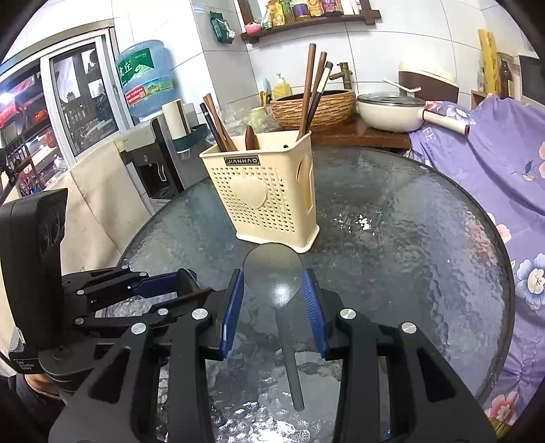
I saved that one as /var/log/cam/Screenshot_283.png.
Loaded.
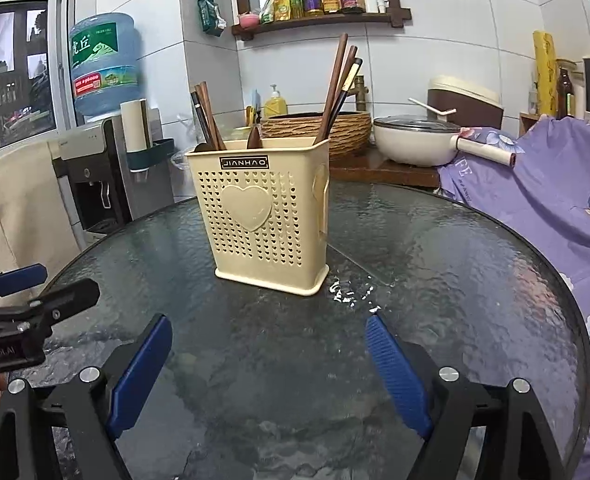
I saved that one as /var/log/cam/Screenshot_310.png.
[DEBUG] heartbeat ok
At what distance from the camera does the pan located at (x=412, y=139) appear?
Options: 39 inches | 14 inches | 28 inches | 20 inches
28 inches
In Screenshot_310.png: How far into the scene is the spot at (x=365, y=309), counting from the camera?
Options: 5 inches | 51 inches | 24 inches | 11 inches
11 inches
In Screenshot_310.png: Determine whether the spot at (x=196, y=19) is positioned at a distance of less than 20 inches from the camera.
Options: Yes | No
No
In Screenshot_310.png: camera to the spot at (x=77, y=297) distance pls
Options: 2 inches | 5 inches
5 inches
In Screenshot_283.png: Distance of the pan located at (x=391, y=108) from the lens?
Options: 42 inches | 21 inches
21 inches
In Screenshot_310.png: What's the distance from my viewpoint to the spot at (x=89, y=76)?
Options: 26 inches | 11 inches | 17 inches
26 inches
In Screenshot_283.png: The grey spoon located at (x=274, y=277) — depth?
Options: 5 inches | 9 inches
5 inches
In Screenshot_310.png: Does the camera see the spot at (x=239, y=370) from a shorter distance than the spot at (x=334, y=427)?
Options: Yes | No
No
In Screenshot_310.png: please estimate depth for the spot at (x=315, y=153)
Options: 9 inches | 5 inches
9 inches
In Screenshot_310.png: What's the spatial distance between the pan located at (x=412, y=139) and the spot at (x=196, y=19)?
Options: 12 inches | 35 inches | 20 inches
35 inches
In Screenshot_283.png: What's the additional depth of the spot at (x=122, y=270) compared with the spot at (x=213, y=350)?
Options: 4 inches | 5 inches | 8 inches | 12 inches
4 inches
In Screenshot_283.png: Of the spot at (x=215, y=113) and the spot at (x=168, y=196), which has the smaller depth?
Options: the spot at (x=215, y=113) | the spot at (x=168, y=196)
the spot at (x=215, y=113)
